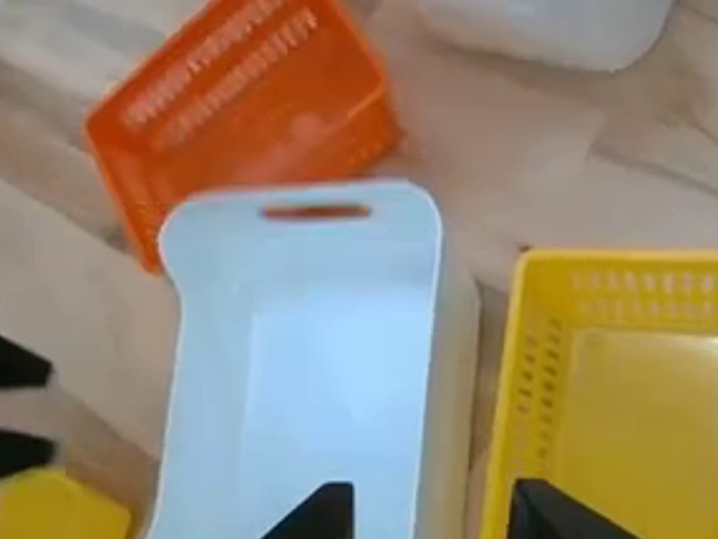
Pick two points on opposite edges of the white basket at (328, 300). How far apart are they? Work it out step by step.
True span: about 14.1 cm
Edge pixels: (173, 401), (466, 446)
Span in the image = sqrt((466 - 173)^2 + (446 - 401)^2) = 296 px
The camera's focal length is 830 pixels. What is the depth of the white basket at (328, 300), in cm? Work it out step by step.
Distance = focal length * true span / span in the image = 830 * 14.1 / 296 = 39.5 cm
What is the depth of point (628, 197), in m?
0.376
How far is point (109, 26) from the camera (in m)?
0.545
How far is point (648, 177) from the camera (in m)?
0.374
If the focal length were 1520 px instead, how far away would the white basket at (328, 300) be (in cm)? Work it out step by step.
Distance = focal length * true span / span in the image = 1520 * 14.1 / 296 = 72.4 cm
